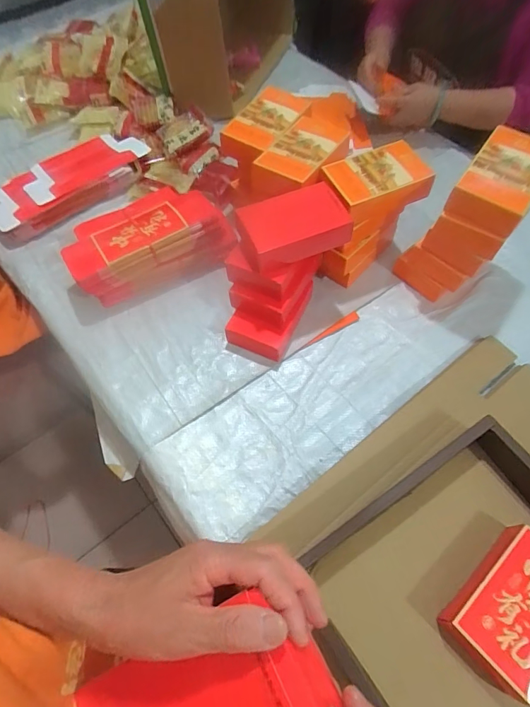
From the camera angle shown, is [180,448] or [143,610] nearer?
[143,610]

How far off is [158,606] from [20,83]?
1.38m

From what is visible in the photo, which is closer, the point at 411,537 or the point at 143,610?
the point at 143,610

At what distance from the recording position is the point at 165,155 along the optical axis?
950 mm

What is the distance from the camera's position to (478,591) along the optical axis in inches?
18.79

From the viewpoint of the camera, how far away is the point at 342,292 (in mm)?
793

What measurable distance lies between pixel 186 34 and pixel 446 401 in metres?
0.94

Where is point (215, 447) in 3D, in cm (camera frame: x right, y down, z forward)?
(-7.8, 14.8, 64.8)

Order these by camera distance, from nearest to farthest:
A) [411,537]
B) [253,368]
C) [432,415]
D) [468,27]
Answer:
1. [411,537]
2. [432,415]
3. [253,368]
4. [468,27]

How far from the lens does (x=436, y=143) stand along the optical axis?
1006 millimetres

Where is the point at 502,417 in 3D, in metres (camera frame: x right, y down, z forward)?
(0.374, 0.101, 0.651)

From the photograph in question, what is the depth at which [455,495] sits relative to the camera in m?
0.58

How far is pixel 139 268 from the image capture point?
749mm

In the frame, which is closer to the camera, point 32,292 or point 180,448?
point 180,448

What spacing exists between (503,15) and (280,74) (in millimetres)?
572

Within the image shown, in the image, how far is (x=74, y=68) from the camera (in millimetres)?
1046

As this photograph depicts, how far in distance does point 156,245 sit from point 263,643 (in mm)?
651

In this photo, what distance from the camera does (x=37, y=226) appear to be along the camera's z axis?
86.1cm

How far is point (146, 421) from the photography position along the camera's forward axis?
672 mm

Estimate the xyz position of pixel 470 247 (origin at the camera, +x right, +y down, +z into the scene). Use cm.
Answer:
(31.7, -16.3, 63.6)

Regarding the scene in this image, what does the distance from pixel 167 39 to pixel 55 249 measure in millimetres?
556

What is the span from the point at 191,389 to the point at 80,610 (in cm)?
47.3

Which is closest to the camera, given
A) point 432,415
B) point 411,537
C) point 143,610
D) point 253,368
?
point 143,610
